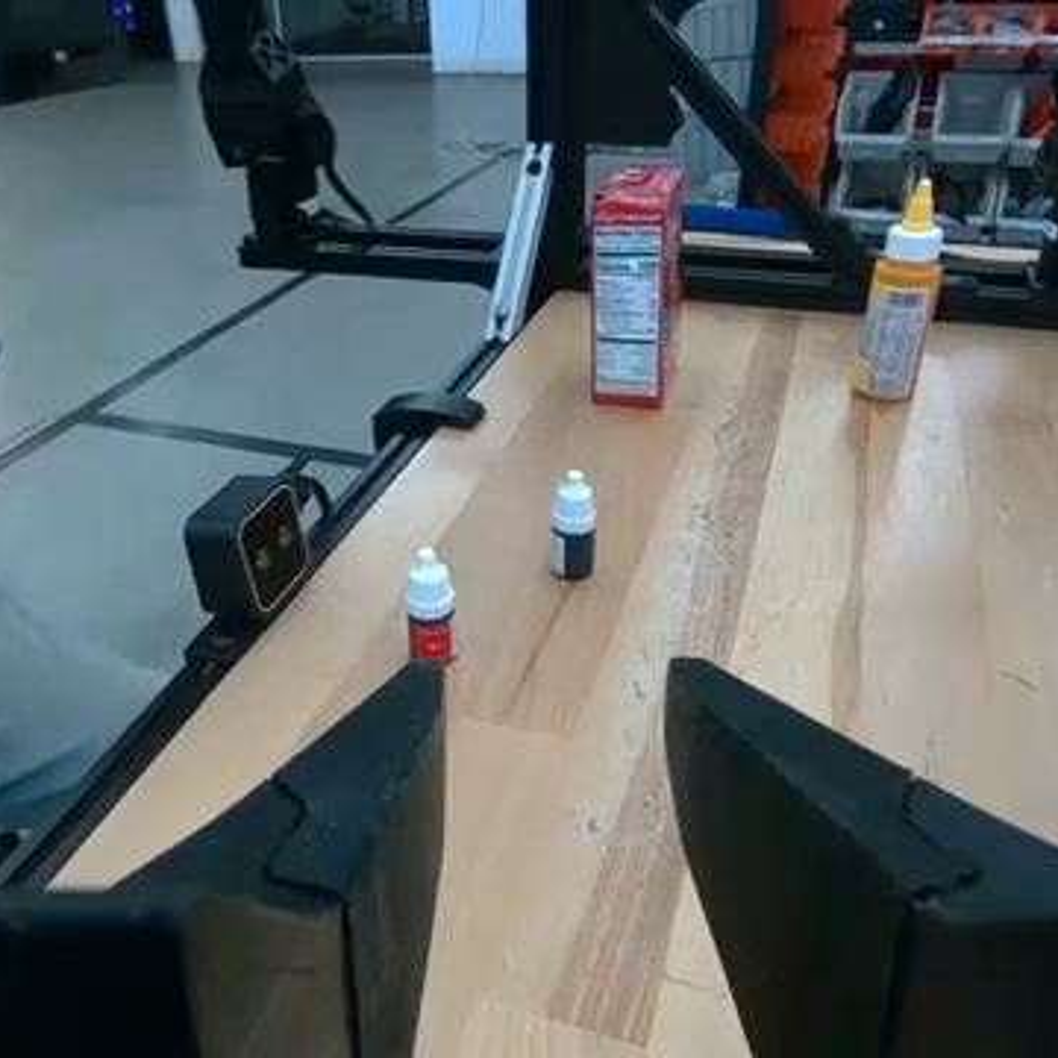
If the yellow squeeze bottle at column 909, row 274 were moved to the other side of the white cap at column 433, row 592, which way would it travel in the picture, right or left? Return JSON. -> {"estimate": "left"}
Would turning the camera right swing it toward or away from the yellow squeeze bottle at column 909, row 274? Return JSON. -> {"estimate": "toward"}
Suppose you tipped the photo onto its side so its top edge faced right. Which of the white cap at column 433, row 592 or the yellow squeeze bottle at column 909, row 274 would sit nearer the left edge? Return JSON. -> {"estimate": "the white cap"}
